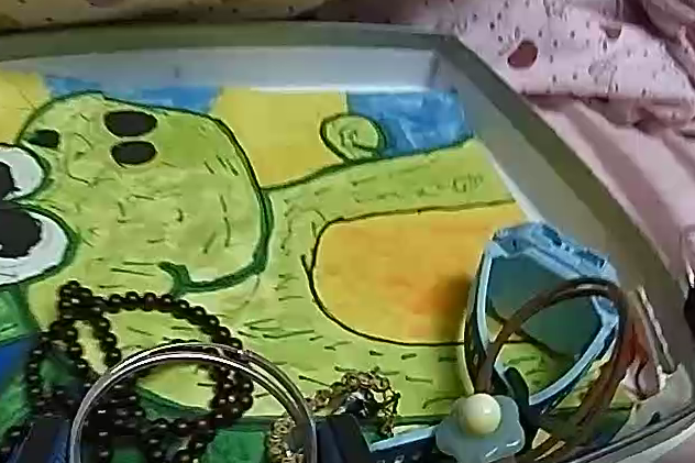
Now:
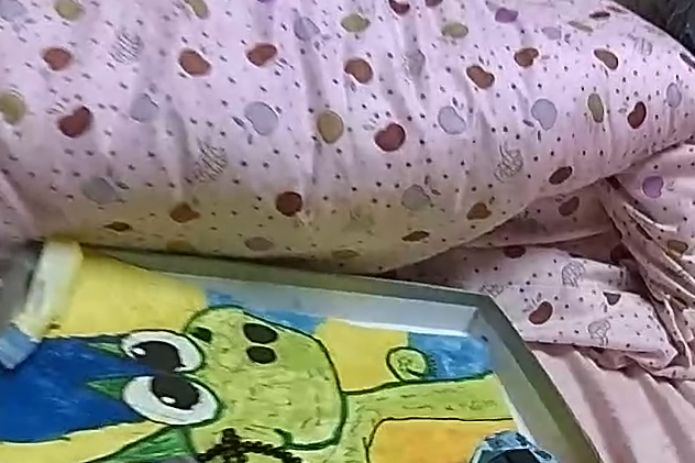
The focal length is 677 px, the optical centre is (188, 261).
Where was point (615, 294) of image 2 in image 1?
[614, 27]
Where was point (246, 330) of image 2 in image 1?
[110, 121]
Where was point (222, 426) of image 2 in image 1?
[73, 274]
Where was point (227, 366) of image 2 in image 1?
[82, 179]
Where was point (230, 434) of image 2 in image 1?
[79, 291]
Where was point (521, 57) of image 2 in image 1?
out of view
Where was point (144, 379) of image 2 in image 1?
out of view
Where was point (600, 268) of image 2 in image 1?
out of view
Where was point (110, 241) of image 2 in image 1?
out of view
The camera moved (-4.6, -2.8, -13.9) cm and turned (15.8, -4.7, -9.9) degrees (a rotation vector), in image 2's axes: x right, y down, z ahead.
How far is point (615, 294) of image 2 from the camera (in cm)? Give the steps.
In image 1: (614, 27)
Lens distortion: too large to triangulate
Estimated depth: about 47.7 cm
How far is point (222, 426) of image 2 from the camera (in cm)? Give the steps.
In image 1: (73, 274)
Lens distortion: small
With the camera's turn undone = (73, 274) rotated by (-15.8, 4.7, 9.9) degrees = (109, 448)
Disparity in x = 109 - 222 = -113 px
Pixels from centre = 109 - 188 = -79 px
Depth = (focal length * move right - pixels from centre * move ahead) / disparity = (677 * (-4.6) - (-79) * (-13.9)) / (-113) = (-3114.2 - 1098.1) / (-113) = -4212.3 / (-113) = 37.3 cm
